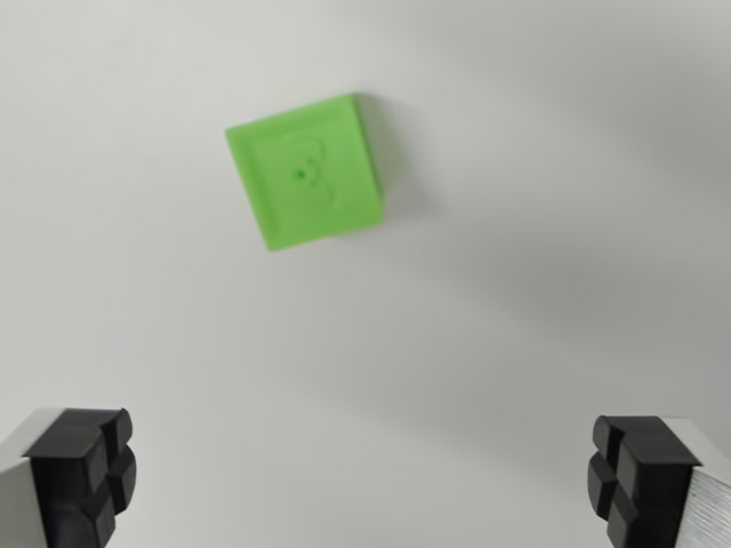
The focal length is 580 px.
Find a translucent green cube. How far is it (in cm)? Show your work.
Pixel: (303, 159)
Edges: (290, 112), (325, 235)
Apparent size = √((325 - 290)² + (235 - 112)²) = 128 px
Physical size ≈ 5.4 cm
Depth = focal length · physical size / apparent size = 580 · 5.4 / 128 = 24.5 cm
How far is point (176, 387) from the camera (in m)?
0.337
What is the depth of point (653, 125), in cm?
28.8
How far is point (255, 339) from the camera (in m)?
0.327
